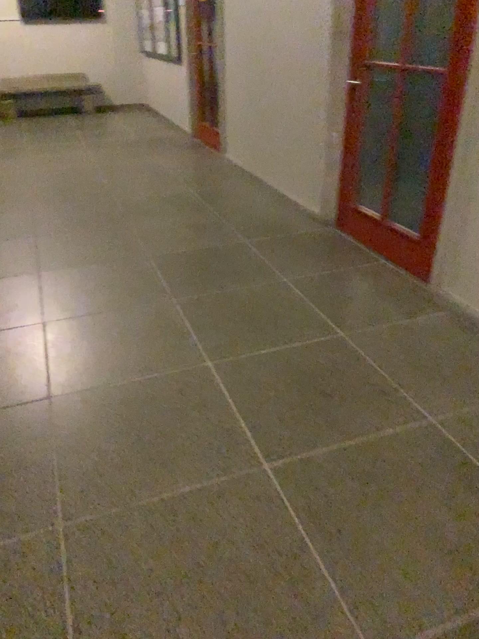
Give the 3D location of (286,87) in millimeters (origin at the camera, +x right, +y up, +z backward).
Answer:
(375, 1745, -4098)

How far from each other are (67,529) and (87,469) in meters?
0.24

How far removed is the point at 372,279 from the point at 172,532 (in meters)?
2.00

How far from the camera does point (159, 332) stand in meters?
2.64

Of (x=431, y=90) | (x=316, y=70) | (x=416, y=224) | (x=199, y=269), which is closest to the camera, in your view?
(x=431, y=90)

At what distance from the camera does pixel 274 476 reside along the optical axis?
5.88ft

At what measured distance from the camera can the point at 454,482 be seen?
5.76 ft

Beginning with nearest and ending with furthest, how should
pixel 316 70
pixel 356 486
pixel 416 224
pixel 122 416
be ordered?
pixel 356 486
pixel 122 416
pixel 416 224
pixel 316 70

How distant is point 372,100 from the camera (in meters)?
3.20

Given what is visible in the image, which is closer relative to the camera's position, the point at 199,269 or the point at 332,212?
the point at 199,269

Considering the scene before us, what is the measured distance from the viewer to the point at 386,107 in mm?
3062

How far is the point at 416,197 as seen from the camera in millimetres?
2992

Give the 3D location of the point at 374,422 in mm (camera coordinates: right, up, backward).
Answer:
(522, -420, -2033)

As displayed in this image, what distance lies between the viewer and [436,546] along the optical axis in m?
1.54

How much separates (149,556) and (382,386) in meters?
1.17

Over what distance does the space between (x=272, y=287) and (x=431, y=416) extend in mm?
1272

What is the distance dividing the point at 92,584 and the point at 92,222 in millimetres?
3091

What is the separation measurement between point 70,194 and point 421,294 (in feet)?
10.6

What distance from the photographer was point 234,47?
4910 mm

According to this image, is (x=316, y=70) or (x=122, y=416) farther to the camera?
(x=316, y=70)

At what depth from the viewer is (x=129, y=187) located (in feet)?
16.0

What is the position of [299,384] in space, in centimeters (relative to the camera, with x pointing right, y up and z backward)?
(26, -30, -224)

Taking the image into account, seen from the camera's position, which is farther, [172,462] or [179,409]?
[179,409]
